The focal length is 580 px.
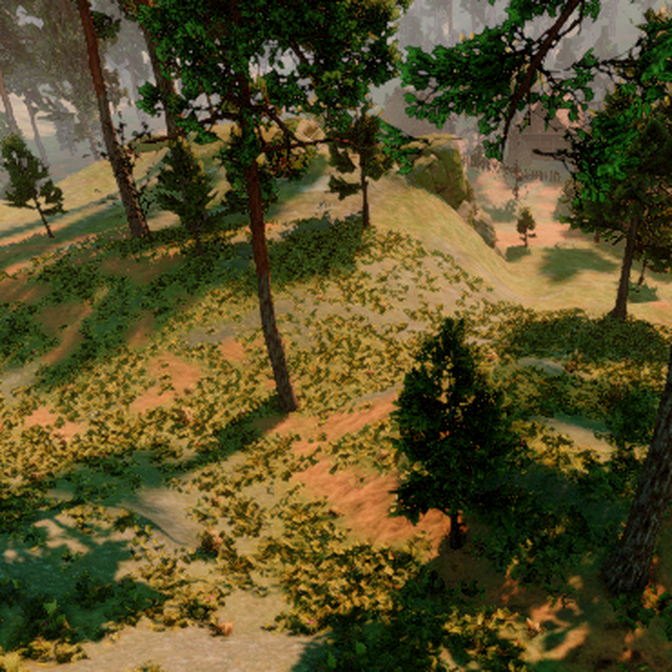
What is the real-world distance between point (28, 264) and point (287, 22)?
24936 mm

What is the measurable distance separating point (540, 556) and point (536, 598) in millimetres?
1119

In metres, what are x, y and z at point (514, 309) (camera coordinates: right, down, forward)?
(11.69, -1.54, 37.60)

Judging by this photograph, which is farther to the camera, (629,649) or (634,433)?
(634,433)

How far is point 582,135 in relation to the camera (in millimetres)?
7747

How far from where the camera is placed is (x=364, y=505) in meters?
17.2

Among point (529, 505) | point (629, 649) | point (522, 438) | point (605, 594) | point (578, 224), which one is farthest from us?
point (578, 224)

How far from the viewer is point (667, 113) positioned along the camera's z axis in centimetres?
3093

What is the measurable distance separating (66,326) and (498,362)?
21.0 metres

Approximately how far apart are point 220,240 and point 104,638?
26569 millimetres

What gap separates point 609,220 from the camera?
30.9 metres

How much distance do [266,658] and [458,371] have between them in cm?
693

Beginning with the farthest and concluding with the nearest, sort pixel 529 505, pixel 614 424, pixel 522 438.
1. pixel 614 424
2. pixel 522 438
3. pixel 529 505

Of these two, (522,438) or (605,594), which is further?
(522,438)

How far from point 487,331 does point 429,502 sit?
2115cm

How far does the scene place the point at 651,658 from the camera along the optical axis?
395 inches

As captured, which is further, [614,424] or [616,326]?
[616,326]

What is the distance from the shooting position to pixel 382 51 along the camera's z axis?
56.6 ft

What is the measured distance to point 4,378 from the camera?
27315 mm

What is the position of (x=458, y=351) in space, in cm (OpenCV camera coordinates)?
(239, 35, 1114)

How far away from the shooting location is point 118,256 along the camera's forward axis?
34.1 meters

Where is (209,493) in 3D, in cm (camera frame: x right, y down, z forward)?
(-414, 527, 1896)

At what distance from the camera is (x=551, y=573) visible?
12432mm
